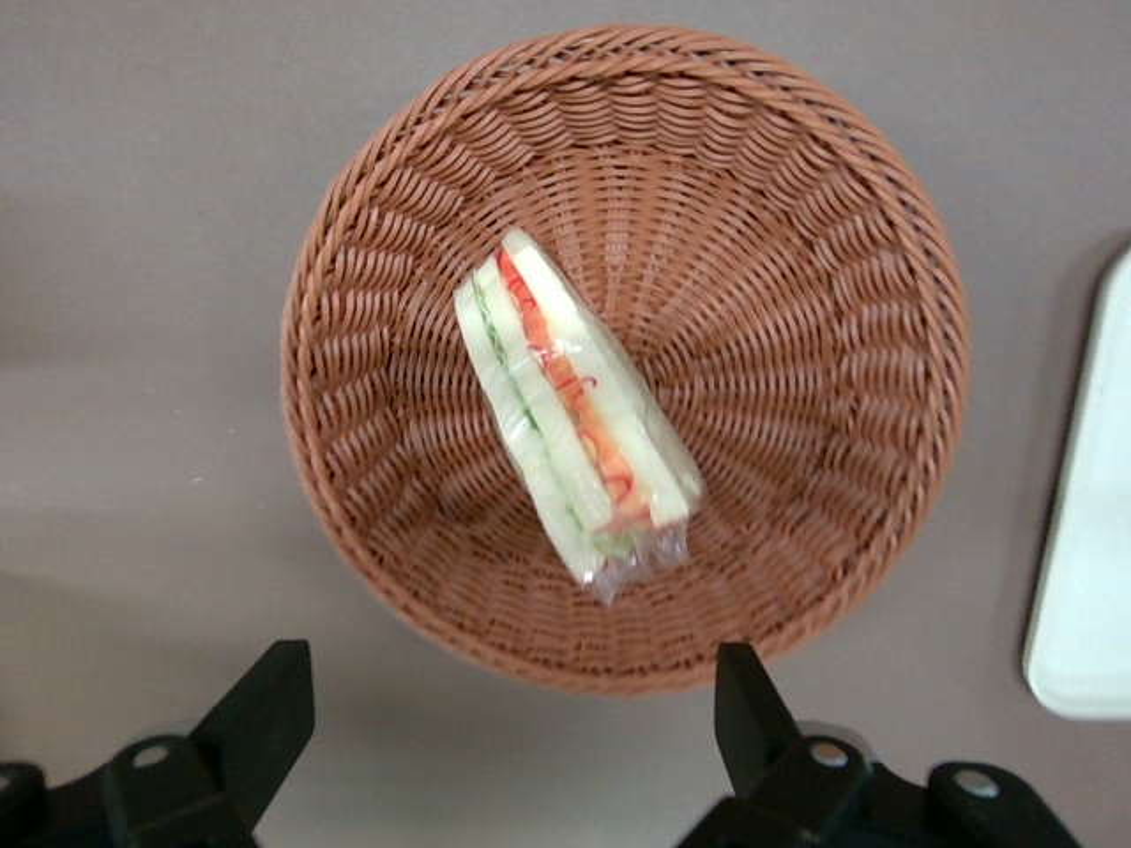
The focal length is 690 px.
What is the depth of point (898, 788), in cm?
10.3
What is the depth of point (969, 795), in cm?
9.3
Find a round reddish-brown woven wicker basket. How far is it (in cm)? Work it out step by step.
Pixel: (744, 230)
Opposite edges: (283, 360), (965, 360)
Apparent size = 965 - 283 = 682 px
Actual size: about 28.6 cm
Depth = focal length * actual size / apparent size = 690 * 28.6 / 682 = 28.9 cm
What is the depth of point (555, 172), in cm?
30.9
